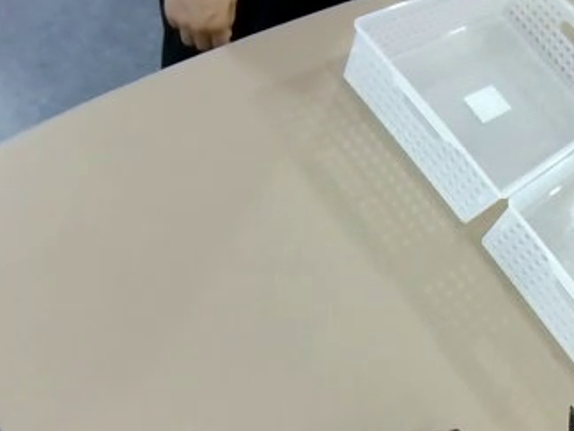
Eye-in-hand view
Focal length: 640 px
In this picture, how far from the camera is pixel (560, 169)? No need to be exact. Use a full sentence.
From the viewpoint of this photo, pixel (560, 169) is 59 cm away.
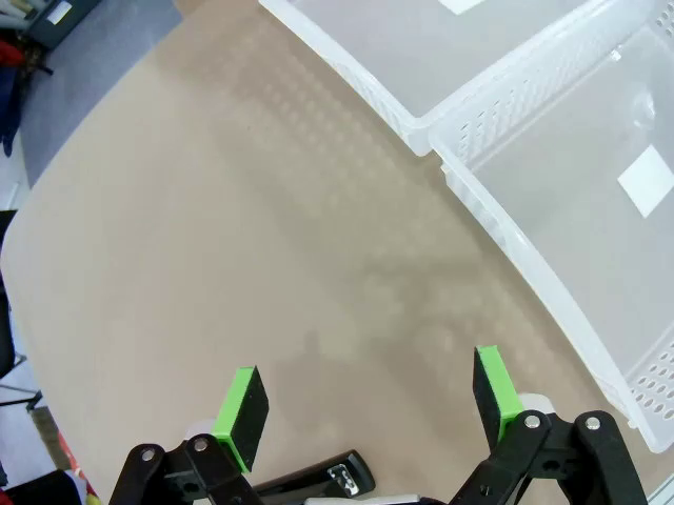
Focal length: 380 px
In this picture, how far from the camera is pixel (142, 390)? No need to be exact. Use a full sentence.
From the viewpoint of this photo, pixel (142, 390) is 28 cm away.
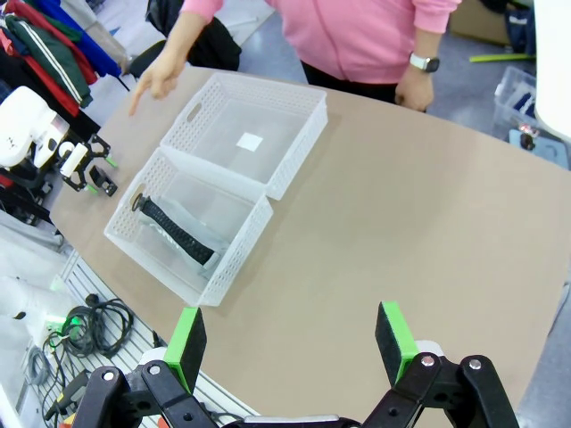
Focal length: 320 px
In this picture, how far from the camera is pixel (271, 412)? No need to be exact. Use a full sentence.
From the viewpoint of this photo, pixel (271, 412) is 43 cm away.
